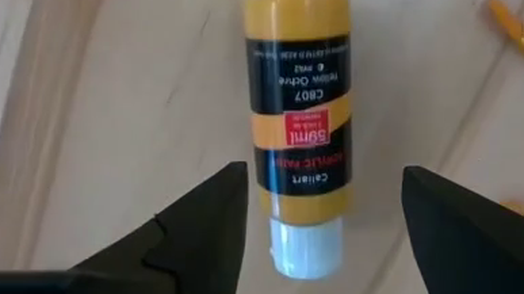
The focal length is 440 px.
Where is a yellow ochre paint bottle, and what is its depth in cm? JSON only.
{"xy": [297, 18], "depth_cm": 12.3}
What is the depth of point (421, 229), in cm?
9.5
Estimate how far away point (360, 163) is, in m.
0.173
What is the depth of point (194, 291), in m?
0.066
